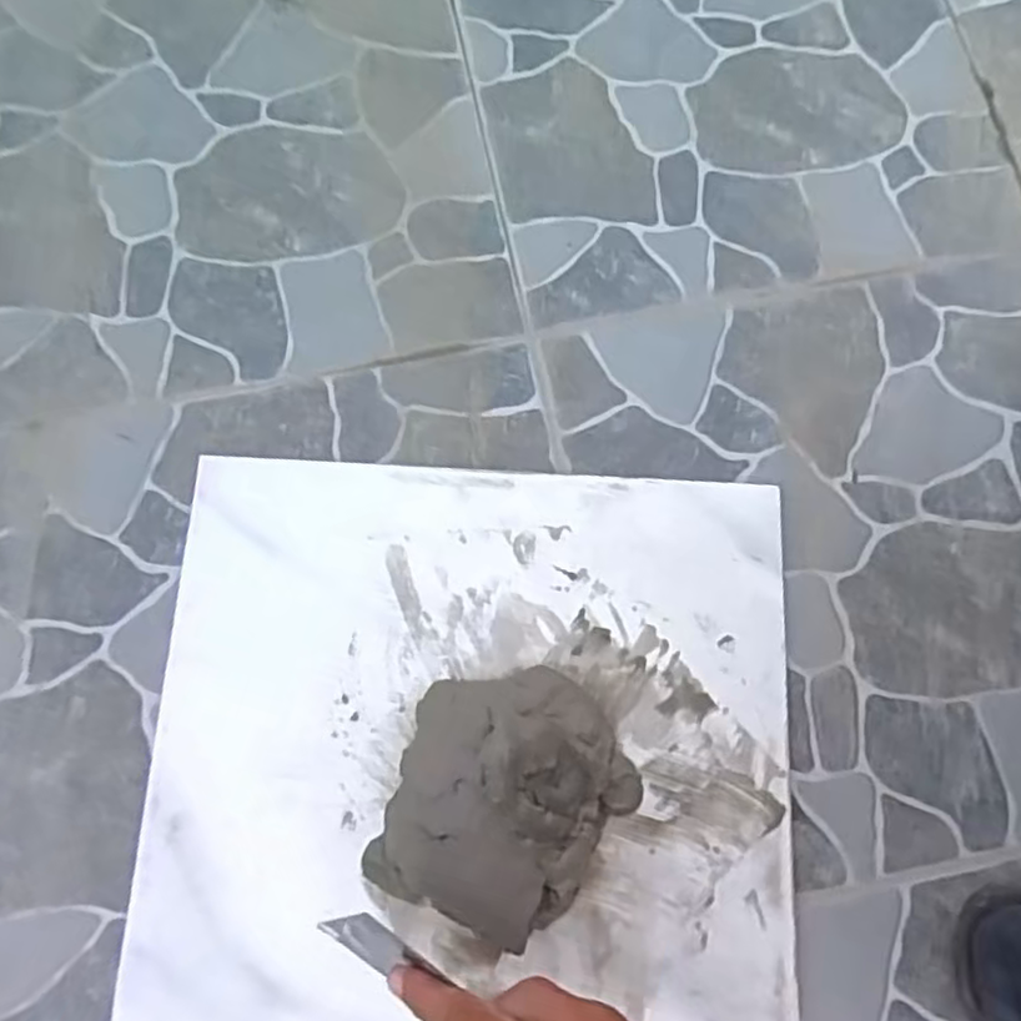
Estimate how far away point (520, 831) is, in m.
0.464
